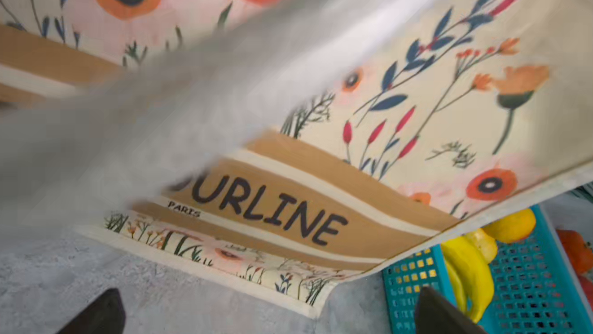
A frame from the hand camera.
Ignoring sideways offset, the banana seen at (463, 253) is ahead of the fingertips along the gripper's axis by 0.206m.
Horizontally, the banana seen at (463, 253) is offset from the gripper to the right.
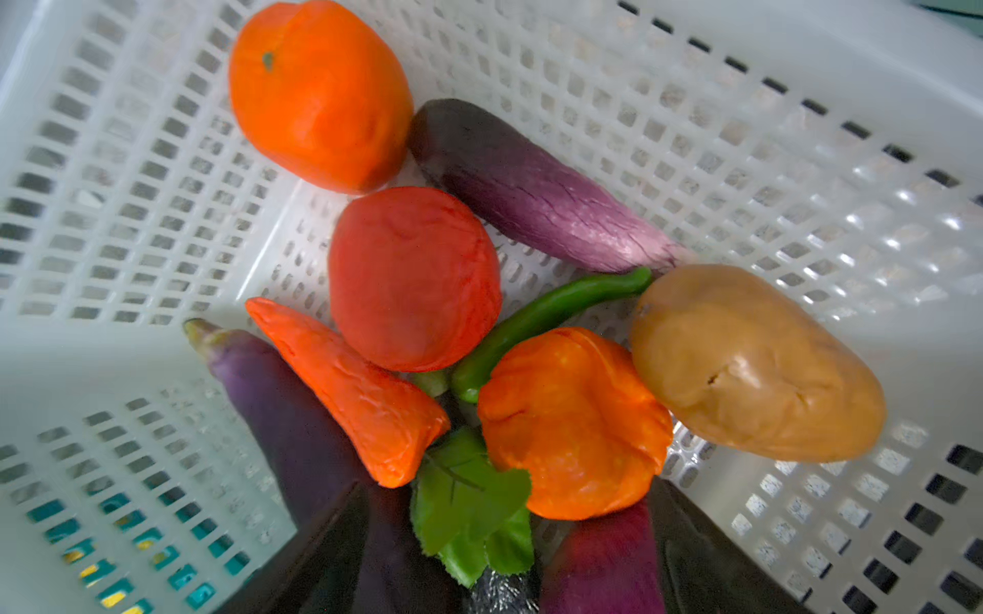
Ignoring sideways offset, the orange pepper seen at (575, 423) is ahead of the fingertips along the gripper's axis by 0.025m.
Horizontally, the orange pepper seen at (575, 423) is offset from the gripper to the right.
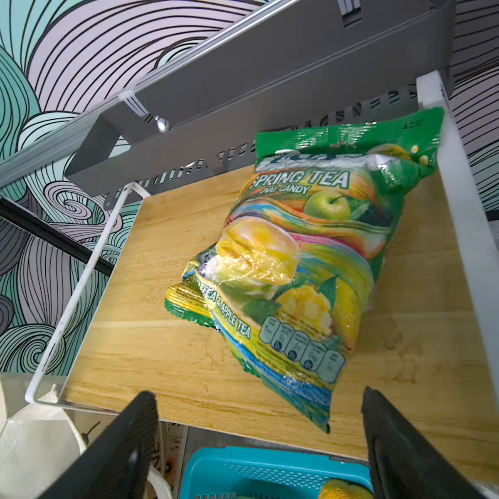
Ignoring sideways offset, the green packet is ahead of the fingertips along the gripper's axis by 0.052m.
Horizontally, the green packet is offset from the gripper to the right.
